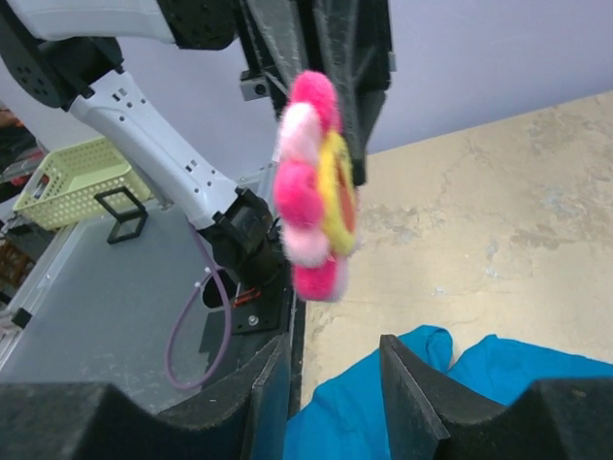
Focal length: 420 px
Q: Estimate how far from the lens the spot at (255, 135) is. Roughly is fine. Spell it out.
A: eighty-two centimetres
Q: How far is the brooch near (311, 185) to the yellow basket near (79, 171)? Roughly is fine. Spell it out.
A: one hundred fourteen centimetres
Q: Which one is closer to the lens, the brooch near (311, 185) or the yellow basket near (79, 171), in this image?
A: the brooch
